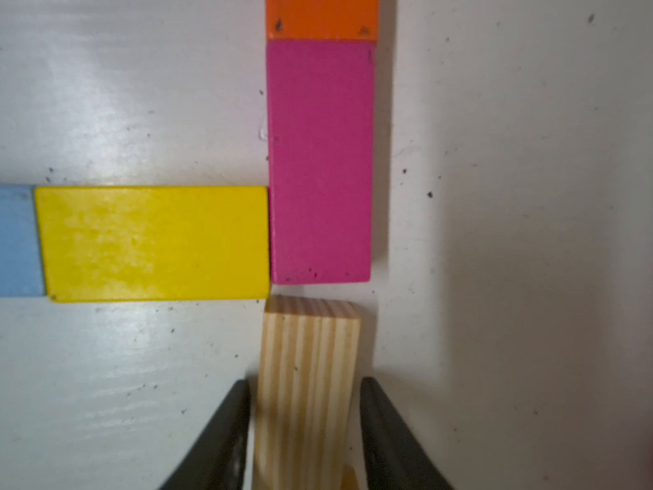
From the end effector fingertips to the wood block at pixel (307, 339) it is 2 centimetres.
